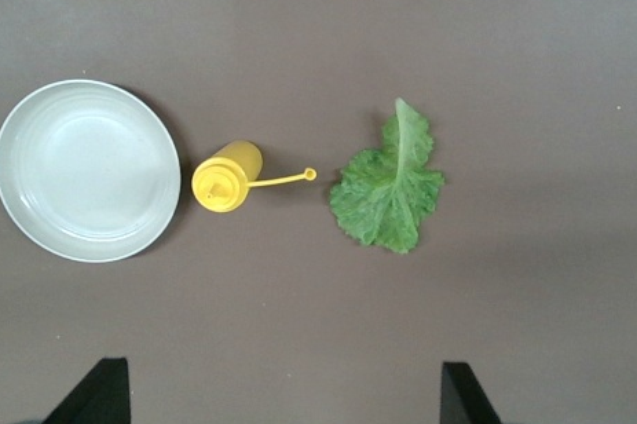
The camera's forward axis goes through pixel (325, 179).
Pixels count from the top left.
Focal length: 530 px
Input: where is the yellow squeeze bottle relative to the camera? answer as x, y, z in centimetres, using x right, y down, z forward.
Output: [-8.5, 0.1, 43.8]
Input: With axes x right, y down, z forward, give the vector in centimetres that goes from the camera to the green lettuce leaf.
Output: [6.1, 2.1, 58.1]
